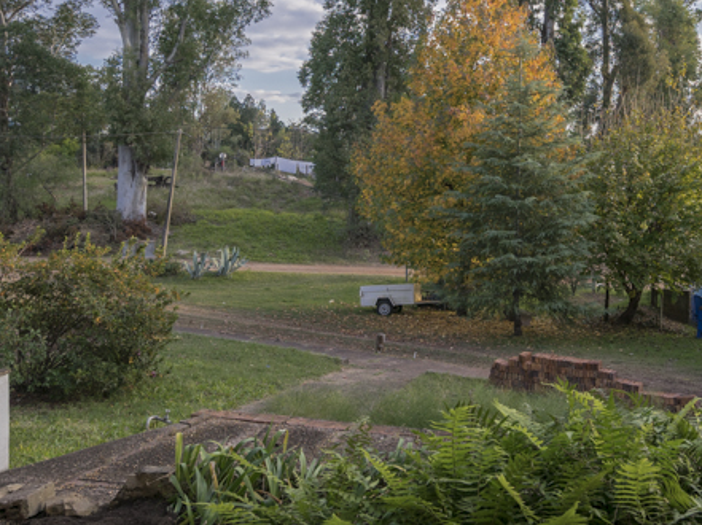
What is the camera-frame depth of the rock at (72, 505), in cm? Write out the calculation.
Opposite edges: (46, 503), (100, 506)
Physical size across the view ≈ 20.8 cm
Apparent size = sqrt((100 - 46)^2 + (506 - 503)^2) = 54 px
Focal length ≈ 770 px
Distance = focal length * physical size / apparent size = 770 * 20.8 / 54 = 296.6 cm
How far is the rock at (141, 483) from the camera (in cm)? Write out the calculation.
Opposite edges: (116, 497), (174, 493)
Physical size across the view ≈ 22.5 cm
Apparent size = sqrt((174 - 116)^2 + (497 - 493)^2) = 58 px
Distance = focal length * physical size / apparent size = 770 * 22.5 / 58 = 298.7 cm
